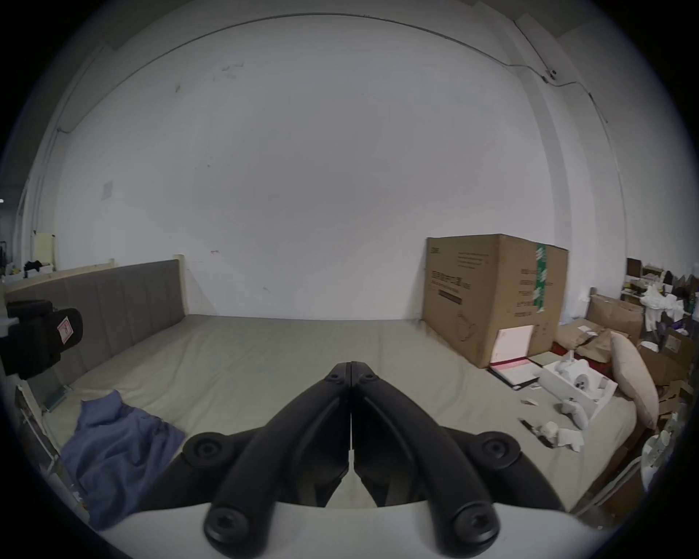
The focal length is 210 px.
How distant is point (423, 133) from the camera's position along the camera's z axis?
103.3cm

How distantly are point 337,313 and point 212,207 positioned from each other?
0.987 meters

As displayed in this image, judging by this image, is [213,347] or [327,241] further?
[327,241]

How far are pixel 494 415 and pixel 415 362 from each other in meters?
0.353

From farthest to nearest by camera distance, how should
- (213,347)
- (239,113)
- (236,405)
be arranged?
1. (239,113)
2. (213,347)
3. (236,405)

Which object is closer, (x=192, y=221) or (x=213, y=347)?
(x=213, y=347)

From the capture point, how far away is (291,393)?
20.06 inches

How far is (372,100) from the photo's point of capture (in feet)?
3.227

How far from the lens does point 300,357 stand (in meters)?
0.723

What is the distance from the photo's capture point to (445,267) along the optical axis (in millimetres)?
947

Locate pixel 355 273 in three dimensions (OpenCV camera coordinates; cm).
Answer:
(3.6, -3.6, 114.8)

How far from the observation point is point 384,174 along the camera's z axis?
107.3 centimetres

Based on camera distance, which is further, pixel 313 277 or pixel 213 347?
pixel 313 277

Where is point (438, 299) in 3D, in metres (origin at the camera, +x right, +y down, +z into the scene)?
(0.466, 0.101, 1.015)

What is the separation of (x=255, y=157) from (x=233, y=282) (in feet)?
2.451

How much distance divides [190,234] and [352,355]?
118.3cm

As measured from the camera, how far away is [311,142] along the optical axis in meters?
1.012

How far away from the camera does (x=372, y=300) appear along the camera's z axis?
117.7 centimetres

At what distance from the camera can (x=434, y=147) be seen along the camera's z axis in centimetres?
105.1

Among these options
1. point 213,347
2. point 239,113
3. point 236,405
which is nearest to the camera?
point 236,405

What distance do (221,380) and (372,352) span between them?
556mm

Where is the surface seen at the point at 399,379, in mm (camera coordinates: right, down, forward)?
(159, 318, 598)

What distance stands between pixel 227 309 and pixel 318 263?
2.084 feet
